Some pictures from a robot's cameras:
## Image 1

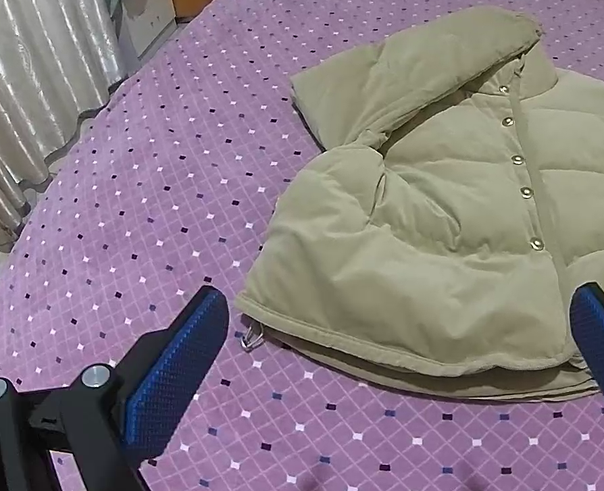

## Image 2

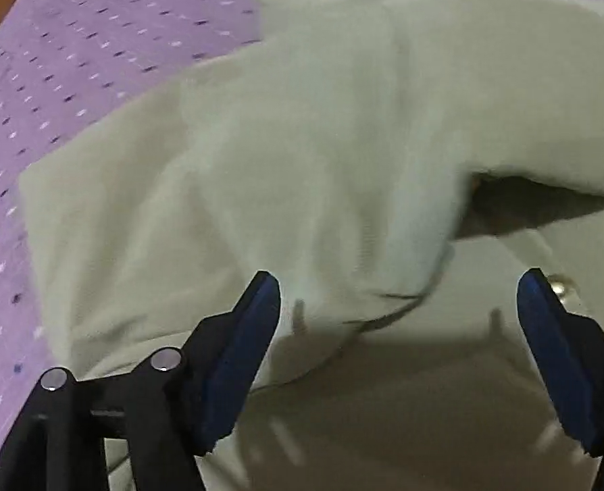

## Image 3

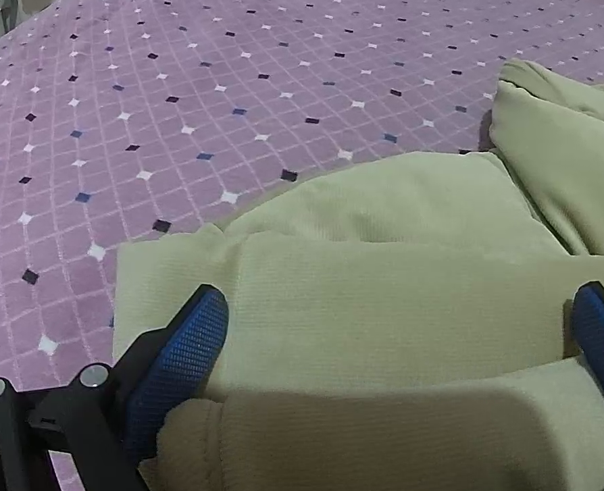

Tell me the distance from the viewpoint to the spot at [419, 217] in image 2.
roughly 6.8 inches
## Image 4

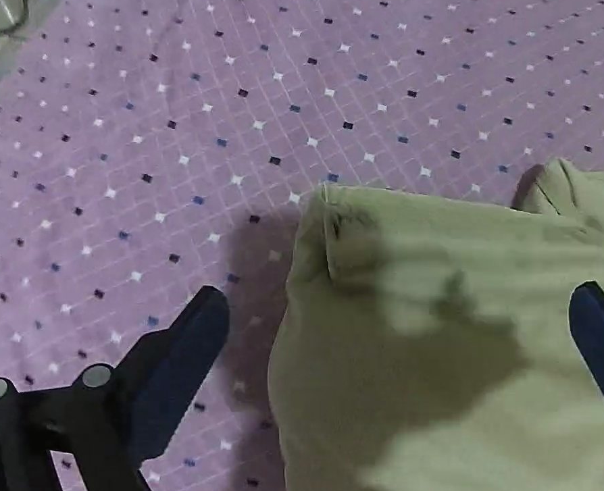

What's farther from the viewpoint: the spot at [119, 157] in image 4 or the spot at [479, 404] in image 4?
the spot at [119, 157] in image 4
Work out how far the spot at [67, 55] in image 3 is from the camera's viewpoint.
roughly 12.0 inches
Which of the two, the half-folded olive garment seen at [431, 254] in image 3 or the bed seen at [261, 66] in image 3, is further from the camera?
the bed
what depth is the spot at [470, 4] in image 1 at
roughly 30.3 inches
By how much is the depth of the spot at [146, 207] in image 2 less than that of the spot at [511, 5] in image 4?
6.7 inches
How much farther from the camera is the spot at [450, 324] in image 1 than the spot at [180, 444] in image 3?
9.3 inches
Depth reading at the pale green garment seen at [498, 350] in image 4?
roughly 9.4 inches
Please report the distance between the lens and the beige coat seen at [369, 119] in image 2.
roughly 7.7 inches
